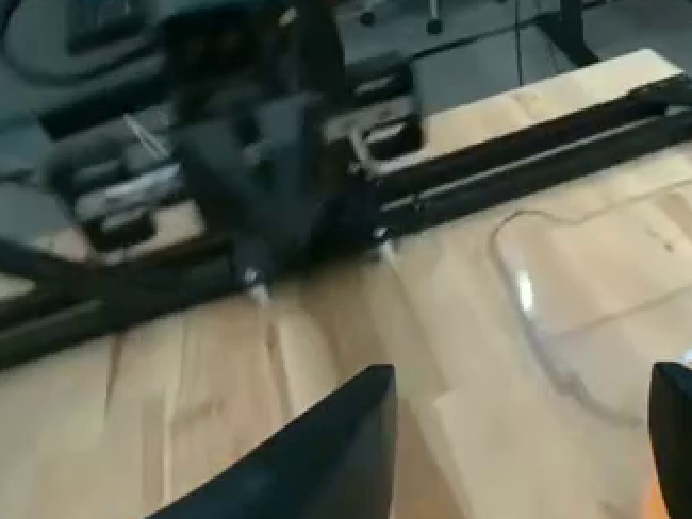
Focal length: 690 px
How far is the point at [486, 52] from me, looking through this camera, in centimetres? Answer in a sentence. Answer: The point at [486, 52] has a depth from the camera of 269.2 centimetres.
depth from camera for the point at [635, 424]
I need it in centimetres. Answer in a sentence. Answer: In this image, the depth of the point at [635, 424] is roughly 38.6 centimetres.
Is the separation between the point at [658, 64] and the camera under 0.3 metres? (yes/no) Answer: No.
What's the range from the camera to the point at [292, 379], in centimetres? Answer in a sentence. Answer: The distance between the lens and the point at [292, 379] is 49.6 centimetres.
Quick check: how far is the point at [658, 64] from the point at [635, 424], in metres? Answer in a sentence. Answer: The actual distance between the point at [658, 64] and the point at [635, 424] is close to 0.455 metres.
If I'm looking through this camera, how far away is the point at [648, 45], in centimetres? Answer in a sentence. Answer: The point at [648, 45] lies at roughly 243.9 centimetres from the camera.
